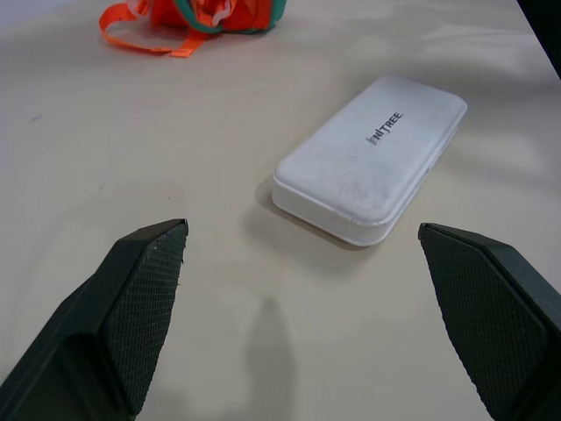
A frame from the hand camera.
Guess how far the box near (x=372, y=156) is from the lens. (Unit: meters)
0.214 meters

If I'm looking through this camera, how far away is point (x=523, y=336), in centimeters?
6.2 centimeters

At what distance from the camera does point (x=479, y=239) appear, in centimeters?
8.0 centimeters

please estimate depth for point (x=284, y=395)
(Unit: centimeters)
14.7 centimeters

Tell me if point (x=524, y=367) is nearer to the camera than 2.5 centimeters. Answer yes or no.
no

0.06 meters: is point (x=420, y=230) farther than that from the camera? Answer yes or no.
yes

